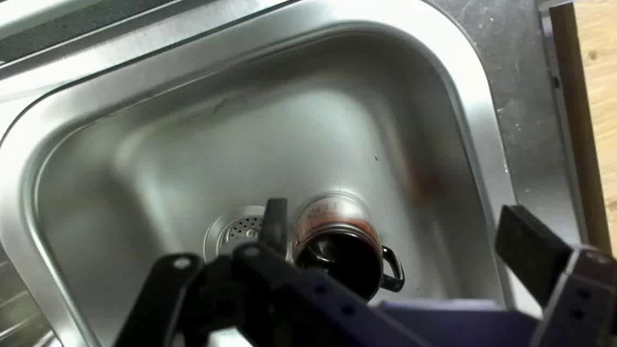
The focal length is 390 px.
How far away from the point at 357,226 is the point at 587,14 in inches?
9.90

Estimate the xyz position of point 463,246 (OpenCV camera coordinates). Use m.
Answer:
(0.182, 0.085, 0.461)

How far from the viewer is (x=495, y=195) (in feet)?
1.079

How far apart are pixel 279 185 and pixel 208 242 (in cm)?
12.1

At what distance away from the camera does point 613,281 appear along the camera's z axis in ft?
0.343

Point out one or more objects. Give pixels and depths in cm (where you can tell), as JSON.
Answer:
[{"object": "mug", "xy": [334, 240]}, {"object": "drain", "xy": [240, 230], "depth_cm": 50.0}]

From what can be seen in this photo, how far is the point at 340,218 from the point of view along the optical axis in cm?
40.7

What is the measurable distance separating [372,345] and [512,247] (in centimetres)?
10.0

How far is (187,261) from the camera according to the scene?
0.352 feet

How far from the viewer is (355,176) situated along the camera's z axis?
0.481m

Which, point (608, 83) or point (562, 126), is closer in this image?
point (608, 83)

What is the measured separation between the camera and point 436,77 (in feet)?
1.033

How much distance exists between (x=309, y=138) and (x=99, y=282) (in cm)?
26.5

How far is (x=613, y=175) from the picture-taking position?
319 mm

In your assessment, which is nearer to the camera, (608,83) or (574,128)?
(608,83)

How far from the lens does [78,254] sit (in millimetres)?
361

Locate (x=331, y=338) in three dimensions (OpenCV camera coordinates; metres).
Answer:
(0.005, 0.033, 0.079)
